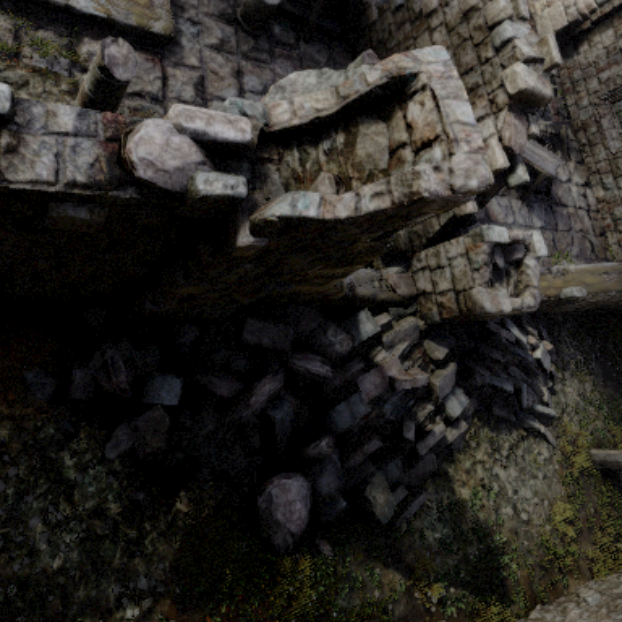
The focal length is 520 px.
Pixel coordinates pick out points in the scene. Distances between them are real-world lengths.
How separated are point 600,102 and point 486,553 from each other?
46.8 ft

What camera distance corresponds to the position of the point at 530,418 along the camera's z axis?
12.3 m

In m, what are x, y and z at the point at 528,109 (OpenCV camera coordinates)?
(3.76, -3.55, 8.87)

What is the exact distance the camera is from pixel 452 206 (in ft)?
13.0

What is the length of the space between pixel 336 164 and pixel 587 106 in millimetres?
16558

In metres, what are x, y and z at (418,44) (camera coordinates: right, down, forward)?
(2.22, -5.57, 10.26)

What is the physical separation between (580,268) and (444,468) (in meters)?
5.59

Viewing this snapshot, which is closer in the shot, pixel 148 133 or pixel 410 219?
pixel 148 133

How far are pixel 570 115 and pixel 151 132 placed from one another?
18086 mm

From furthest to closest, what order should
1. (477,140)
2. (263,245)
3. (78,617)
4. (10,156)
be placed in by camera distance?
(78,617)
(263,245)
(477,140)
(10,156)

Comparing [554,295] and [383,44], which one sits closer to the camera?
[383,44]

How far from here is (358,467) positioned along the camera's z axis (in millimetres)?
9210

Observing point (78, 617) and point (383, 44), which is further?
point (383, 44)

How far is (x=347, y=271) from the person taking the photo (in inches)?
264

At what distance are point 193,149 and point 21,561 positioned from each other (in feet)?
17.9

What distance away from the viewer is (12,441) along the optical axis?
652 cm

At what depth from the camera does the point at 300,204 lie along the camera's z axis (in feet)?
12.2

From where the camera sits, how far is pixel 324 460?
8.71 metres

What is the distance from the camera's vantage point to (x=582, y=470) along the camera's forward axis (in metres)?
13.1

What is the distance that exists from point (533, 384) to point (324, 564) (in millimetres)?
6391

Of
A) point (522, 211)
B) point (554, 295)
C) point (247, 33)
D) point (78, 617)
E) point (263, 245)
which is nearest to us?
point (263, 245)

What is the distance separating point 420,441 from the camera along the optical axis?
9662mm

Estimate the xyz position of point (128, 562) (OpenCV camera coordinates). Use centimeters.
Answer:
(-237, 316, 700)
